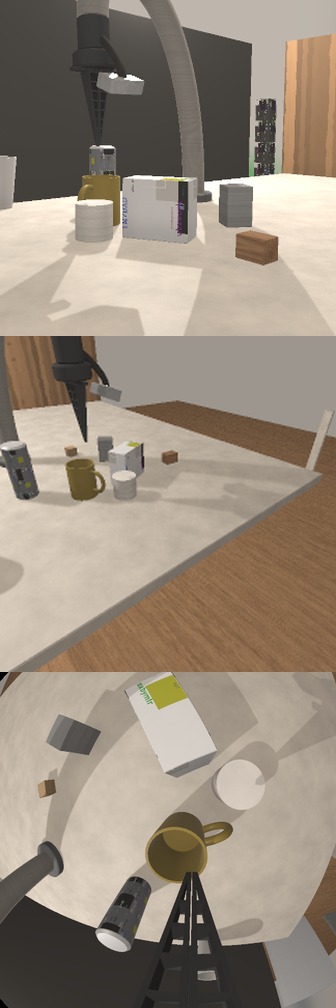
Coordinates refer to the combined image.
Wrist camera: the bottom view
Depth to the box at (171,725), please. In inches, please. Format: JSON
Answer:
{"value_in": 4.2}
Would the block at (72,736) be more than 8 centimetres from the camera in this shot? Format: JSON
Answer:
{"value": true}
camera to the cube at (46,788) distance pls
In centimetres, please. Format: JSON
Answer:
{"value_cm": 22.6}
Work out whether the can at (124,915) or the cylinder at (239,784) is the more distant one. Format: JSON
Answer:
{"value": "can"}
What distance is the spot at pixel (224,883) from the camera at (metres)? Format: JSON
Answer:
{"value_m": 0.258}
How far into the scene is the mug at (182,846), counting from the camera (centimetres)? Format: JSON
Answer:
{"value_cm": 24.1}
